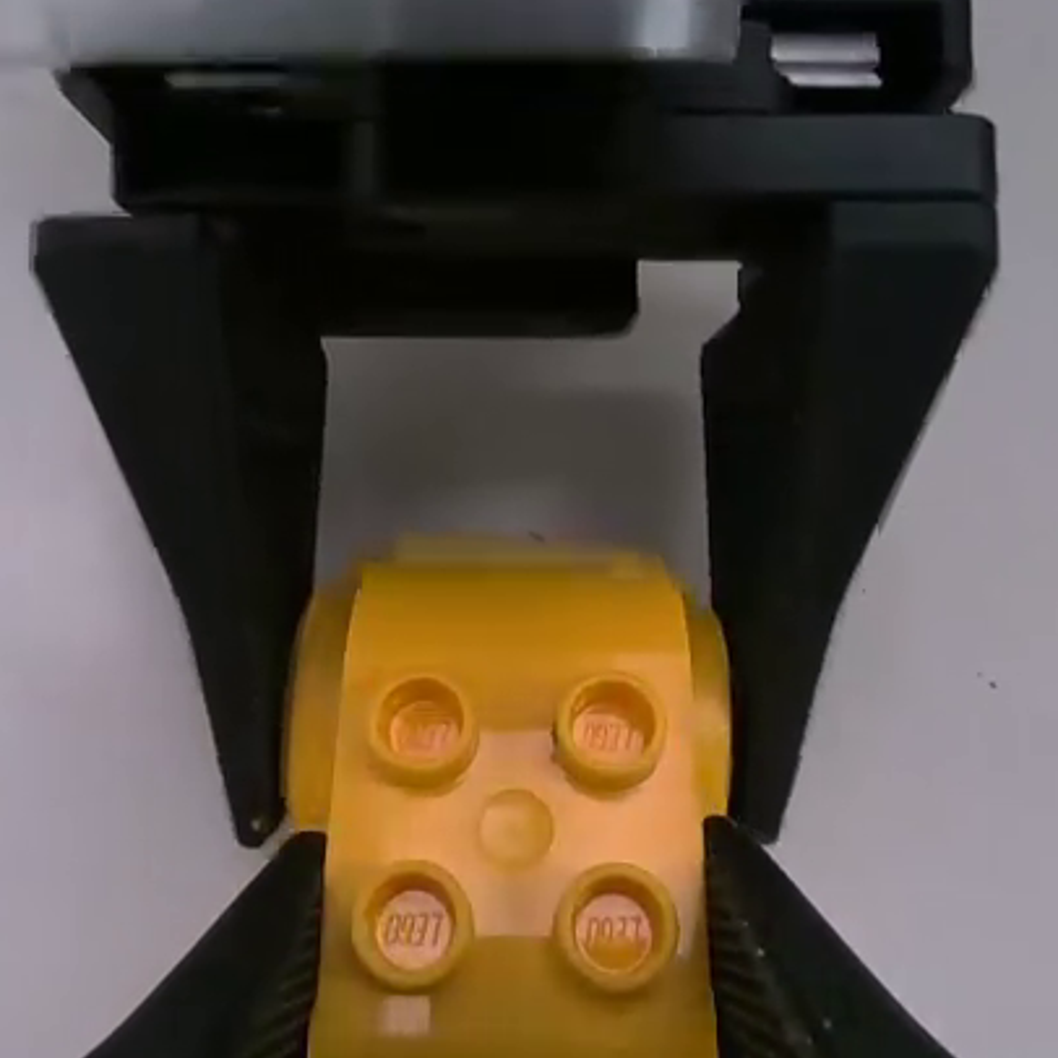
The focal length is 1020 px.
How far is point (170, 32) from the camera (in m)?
0.07
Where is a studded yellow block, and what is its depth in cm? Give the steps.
Pixel: (506, 754)
Endpoints: (329, 836), (699, 836)
Size in pixels = 699 − 329 = 370 px
Real size ≈ 3.1 cm
Distance from the camera = focal length × real size / size in pixels = 1020 × 3.1 / 370 = 8.5 cm
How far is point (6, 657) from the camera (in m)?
0.16
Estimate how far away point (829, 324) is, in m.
0.10
